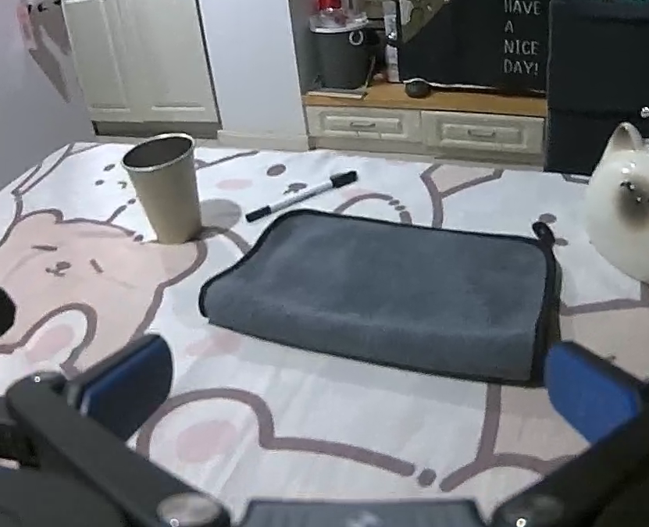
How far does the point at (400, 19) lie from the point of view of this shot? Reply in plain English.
Measured from the camera, the point at (400, 19) is 212.7 cm away.
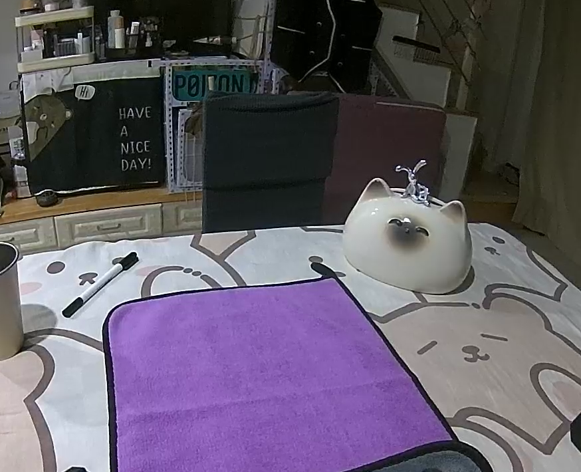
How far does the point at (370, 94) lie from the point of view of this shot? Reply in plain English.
Measured from the camera, the point at (370, 94) is 227.1 cm away.
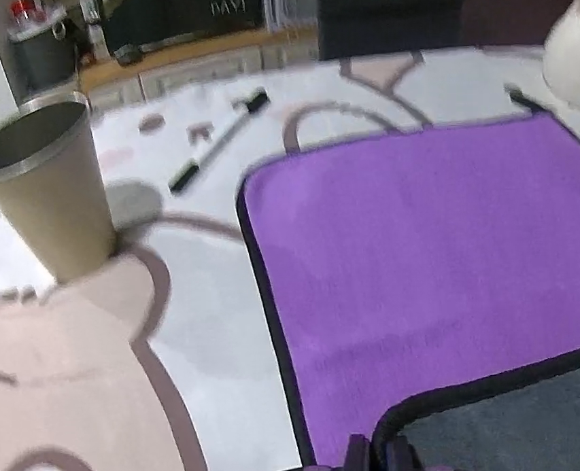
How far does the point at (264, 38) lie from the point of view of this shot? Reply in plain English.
Measured from the camera, the point at (264, 38) is 193.9 cm away.
